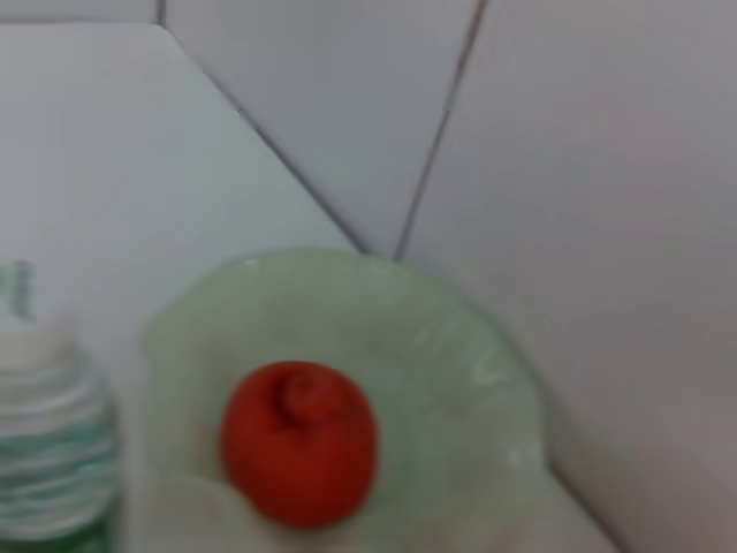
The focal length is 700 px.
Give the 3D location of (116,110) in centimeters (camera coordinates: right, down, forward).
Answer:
(-22.0, -14.3, 59.7)

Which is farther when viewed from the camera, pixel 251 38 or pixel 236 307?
pixel 251 38

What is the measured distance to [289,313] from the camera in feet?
1.38

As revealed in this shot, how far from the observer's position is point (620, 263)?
1.227ft

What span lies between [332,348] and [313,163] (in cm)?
21.2

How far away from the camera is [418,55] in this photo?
1.510 ft

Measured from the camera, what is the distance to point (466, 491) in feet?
1.26

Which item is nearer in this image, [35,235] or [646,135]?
[646,135]

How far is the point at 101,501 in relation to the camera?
0.852ft

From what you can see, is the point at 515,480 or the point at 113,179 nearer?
the point at 515,480

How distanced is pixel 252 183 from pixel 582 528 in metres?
0.35

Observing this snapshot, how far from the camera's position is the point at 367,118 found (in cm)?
52.3

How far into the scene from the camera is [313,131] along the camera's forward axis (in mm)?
584

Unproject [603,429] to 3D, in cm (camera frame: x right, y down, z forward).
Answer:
(13.4, 8.9, 41.4)

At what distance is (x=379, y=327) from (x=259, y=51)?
1.012 feet

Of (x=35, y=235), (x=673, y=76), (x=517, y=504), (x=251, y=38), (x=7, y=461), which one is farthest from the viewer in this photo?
(x=251, y=38)

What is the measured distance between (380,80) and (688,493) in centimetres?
32.8

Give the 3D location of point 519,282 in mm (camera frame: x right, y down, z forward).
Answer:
(91, 3, 440)

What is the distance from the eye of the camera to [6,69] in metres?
0.60

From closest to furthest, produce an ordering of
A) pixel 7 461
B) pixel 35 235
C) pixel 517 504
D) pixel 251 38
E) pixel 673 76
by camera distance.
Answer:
pixel 7 461 < pixel 673 76 < pixel 517 504 < pixel 35 235 < pixel 251 38

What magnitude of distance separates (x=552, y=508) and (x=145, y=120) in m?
0.44

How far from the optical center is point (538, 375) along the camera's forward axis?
444 millimetres

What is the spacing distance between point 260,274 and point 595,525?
246mm
